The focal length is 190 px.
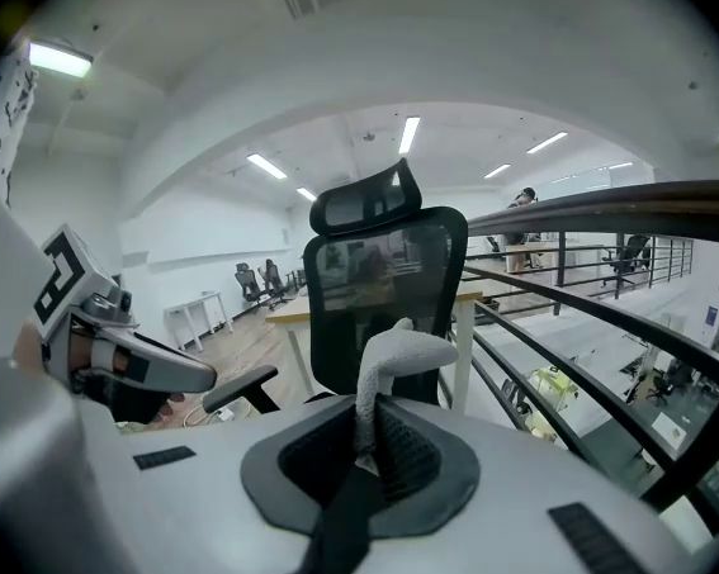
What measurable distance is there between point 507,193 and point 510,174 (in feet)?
1.937

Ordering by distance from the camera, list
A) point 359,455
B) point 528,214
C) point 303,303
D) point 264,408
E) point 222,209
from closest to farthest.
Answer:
point 359,455 < point 528,214 < point 264,408 < point 303,303 < point 222,209

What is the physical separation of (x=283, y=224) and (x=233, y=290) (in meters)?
2.806

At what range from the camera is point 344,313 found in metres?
0.552

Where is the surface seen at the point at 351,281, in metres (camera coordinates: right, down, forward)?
(-0.022, -0.015, 0.540)

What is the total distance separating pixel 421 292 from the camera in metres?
0.417

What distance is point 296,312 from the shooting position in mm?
702

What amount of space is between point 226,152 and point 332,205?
1.772 m

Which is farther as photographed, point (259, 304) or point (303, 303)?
point (259, 304)

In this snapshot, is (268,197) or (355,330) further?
(268,197)

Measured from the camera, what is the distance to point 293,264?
587.9 cm

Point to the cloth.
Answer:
(398,355)

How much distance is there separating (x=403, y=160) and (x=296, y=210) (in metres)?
6.163

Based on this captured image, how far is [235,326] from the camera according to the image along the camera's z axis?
3.285 metres

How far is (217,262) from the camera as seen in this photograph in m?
3.443

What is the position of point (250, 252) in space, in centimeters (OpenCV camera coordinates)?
(-275.6, -89.2, 449.1)

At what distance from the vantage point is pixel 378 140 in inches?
132.14

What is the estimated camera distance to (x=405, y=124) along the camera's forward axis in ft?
8.313
